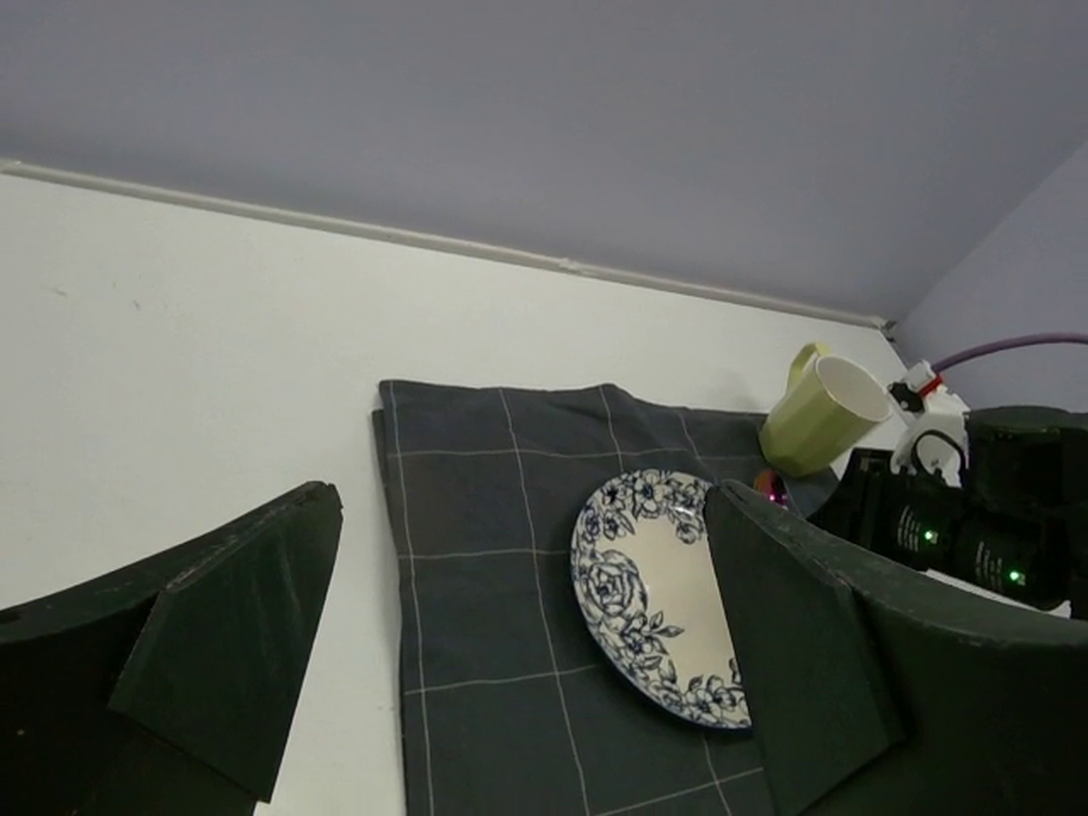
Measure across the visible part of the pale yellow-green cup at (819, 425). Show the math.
Actual size ≈ 12.2 cm
Edge pixels: (791, 475), (855, 364)
Size in pixels = √((855 − 791)² + (475 − 364)²) = 128 px
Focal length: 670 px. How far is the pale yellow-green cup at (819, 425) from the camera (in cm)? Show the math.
Distance from the camera = focal length × actual size / size in pixels = 670 × 12.2 / 128 = 63.9 cm
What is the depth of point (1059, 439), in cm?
37.2
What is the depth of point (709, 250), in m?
0.823
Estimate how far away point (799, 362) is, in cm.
69.0
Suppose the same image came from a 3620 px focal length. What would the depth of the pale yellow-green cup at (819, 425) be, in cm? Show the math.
Distance from the camera = focal length × actual size / size in pixels = 3620 × 12.2 / 128 = 345.0 cm
